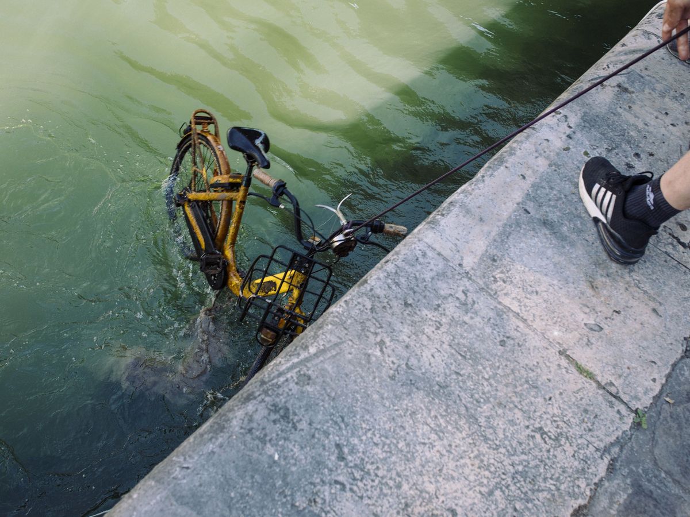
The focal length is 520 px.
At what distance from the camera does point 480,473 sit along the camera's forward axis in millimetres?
2113

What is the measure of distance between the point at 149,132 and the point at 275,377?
3456 millimetres

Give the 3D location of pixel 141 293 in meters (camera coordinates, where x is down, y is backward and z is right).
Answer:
(0.26, -3.82, -1.50)

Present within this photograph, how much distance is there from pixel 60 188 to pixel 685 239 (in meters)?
4.58

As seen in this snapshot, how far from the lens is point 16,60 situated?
5.05 meters

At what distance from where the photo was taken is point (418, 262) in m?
2.72

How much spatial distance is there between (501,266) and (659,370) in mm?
916

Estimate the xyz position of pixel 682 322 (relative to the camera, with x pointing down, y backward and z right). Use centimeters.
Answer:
(34, -279, 182)

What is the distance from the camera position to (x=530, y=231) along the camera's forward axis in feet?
9.86

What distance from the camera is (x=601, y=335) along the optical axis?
265cm

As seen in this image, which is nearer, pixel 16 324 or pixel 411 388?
pixel 411 388

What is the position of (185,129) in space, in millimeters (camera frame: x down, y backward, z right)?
(-1003, -4023, -1240)

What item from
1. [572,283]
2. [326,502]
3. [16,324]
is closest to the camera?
[326,502]

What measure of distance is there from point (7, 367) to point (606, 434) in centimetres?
344

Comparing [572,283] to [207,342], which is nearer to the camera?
[572,283]

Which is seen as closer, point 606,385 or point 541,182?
point 606,385

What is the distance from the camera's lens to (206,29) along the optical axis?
571cm

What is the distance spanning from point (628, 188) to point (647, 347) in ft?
3.06

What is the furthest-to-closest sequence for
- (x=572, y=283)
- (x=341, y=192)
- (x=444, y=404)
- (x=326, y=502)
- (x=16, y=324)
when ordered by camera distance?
(x=341, y=192)
(x=16, y=324)
(x=572, y=283)
(x=444, y=404)
(x=326, y=502)

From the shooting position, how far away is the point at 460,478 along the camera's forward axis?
208cm

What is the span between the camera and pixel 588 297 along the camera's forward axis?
9.16ft

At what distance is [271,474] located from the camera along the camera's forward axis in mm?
1943

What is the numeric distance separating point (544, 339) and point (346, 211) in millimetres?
2305
